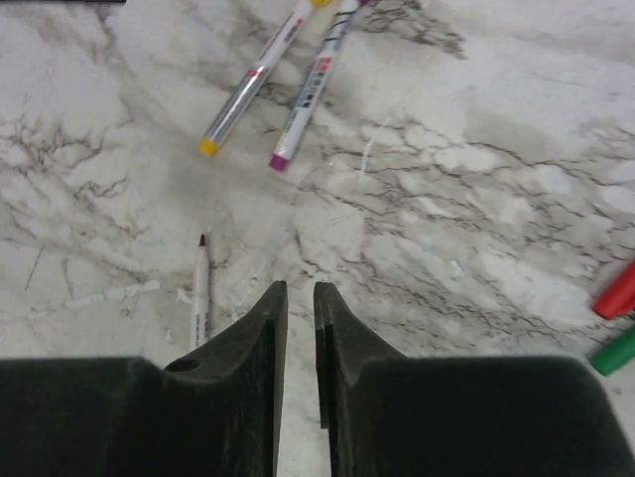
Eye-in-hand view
Looking from the camera, on which side of the red cap at (x=616, y=302) would you fail to find the pen at (x=281, y=40), right or left?
1) right
2) left
1
If the pen at (x=281, y=40) and the red cap at (x=616, y=302) got mixed up and traded places, where would the red cap at (x=616, y=302) sit relative to the pen at (x=281, y=40) afterward, left or right?
1) left
2) right
1
